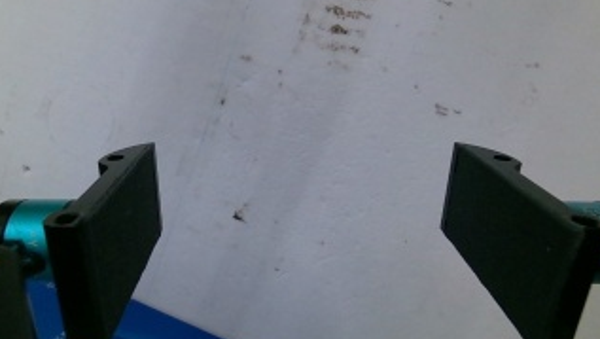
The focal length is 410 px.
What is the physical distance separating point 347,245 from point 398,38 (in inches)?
5.24

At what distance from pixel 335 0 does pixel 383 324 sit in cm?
20.8

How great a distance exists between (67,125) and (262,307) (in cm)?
18.2

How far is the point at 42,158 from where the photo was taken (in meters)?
0.272

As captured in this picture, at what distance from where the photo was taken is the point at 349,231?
0.878 ft

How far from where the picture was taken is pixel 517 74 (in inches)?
10.07

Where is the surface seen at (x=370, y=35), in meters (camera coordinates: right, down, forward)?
(0.043, -0.084, 0.257)

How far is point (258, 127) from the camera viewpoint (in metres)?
0.265

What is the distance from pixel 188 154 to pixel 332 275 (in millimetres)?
123

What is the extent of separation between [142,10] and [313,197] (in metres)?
0.167

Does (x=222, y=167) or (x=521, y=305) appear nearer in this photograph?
(x=521, y=305)

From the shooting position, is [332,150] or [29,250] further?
[332,150]

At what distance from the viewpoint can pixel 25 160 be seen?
0.895 feet

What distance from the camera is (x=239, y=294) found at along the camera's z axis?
0.897ft

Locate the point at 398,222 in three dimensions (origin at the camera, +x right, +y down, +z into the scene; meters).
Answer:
(0.061, 0.033, 0.266)

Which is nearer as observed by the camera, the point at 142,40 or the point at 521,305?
the point at 521,305

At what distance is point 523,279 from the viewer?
82 millimetres

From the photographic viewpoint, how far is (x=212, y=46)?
0.262 metres

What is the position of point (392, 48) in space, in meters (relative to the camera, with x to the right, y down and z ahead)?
(0.057, -0.075, 0.257)

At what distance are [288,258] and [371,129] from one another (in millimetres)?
99

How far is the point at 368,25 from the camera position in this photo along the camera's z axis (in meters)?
0.257
